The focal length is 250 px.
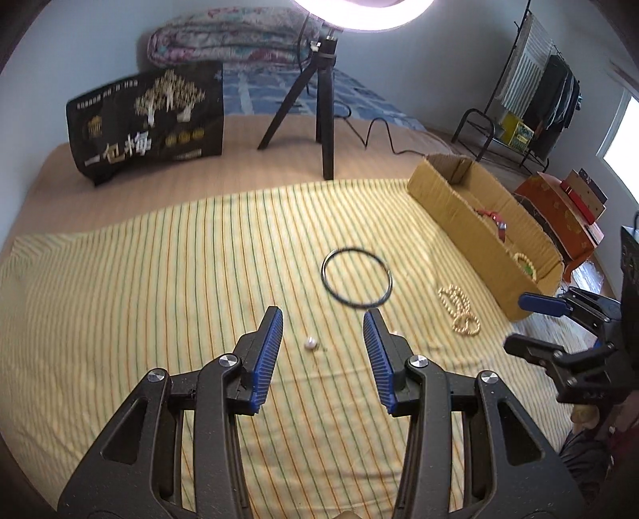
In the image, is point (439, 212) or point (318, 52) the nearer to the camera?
point (318, 52)

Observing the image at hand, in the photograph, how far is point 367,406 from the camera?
0.157 meters

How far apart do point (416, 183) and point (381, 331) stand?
0.288 meters

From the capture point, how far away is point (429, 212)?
1.046 feet

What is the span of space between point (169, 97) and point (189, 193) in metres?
0.137

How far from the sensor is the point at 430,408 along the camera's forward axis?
54 mm

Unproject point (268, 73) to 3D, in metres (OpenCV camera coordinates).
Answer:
(-0.213, -0.725, 0.794)

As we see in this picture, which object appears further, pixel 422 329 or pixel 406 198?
pixel 406 198

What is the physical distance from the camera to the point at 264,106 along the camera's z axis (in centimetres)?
52.0

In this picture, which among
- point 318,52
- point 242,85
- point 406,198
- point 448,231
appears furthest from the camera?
point 242,85

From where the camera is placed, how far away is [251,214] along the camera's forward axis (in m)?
0.254

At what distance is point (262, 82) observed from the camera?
0.684 meters

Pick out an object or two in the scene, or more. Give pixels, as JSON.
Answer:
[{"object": "bangle", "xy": [356, 277]}]

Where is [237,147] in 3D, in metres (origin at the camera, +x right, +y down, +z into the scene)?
(-0.132, -0.166, 0.350)

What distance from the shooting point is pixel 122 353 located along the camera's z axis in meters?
0.134

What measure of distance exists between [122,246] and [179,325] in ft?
0.370

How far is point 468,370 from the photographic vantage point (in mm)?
186

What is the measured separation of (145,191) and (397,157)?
0.425m
